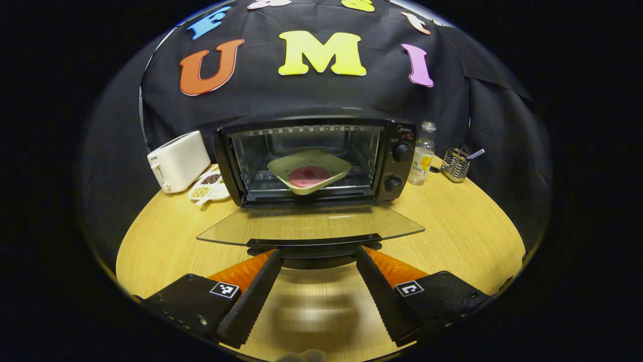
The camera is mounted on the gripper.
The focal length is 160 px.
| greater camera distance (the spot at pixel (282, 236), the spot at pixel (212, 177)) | spot at pixel (212, 177) |
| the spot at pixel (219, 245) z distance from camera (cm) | 22.2 |
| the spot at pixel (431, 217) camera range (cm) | 26.8 |
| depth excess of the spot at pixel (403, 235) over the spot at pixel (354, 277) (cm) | 5.7 |
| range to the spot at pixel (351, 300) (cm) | 15.1 |
